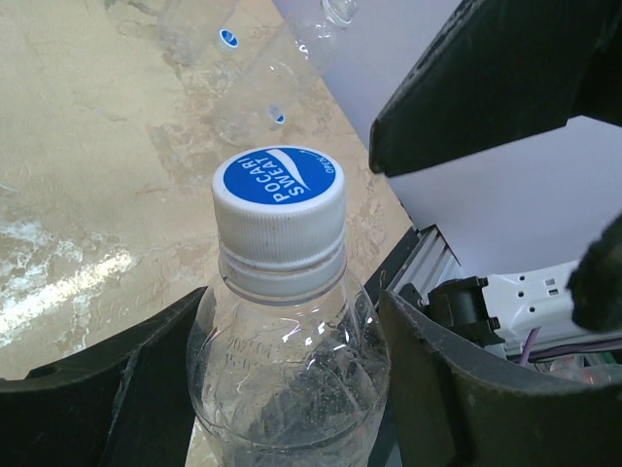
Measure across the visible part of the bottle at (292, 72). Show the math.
Real span ≈ 6.4 cm
Edges: (263, 48), (310, 87)
Apparent span = √((310 - 263)² + (87 - 48)²) = 61 px
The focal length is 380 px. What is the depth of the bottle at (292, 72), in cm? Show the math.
Distance = focal length · real span / apparent span = 380 · 6.4 / 61 = 39.9 cm
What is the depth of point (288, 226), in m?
0.075
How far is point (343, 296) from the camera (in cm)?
10.2
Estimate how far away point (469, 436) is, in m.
0.064
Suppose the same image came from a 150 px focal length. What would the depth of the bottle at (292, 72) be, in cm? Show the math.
Distance = focal length · real span / apparent span = 150 · 6.4 / 61 = 15.7 cm
